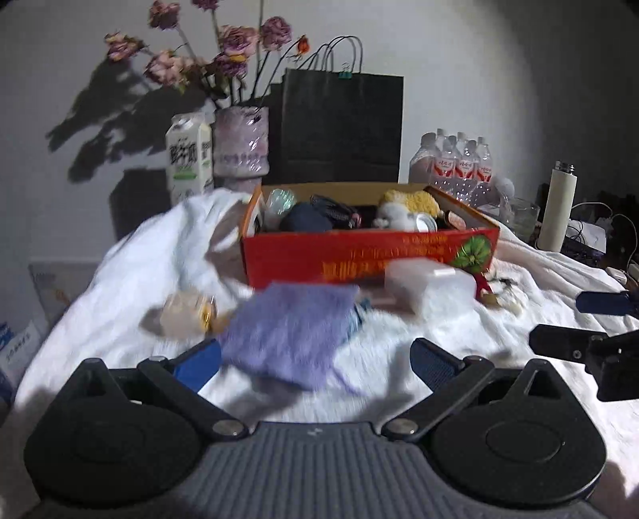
Q: Work out how far point x=171, y=219 is from the camera's viewpoint. I need it in centimeters. No need to be exact. Say it as you would aloud.
A: Thirty-nine centimetres.
Q: Find the depth of the purple cloth at x=291, y=331. I need it in centimeters. No need to be exact. Say it as you would aloud.
A: Twenty-three centimetres.
Q: Between point x=415, y=187 and the purple cloth at x=291, y=331, what's the distance? I need it in centimeters. No need to be exact. Say it as you would aloud.
A: Forty-two centimetres.
Q: depth from camera for point x=333, y=416
I need it in centimeters. No need to be exact. Say it as you would aloud.
A: Nineteen centimetres.
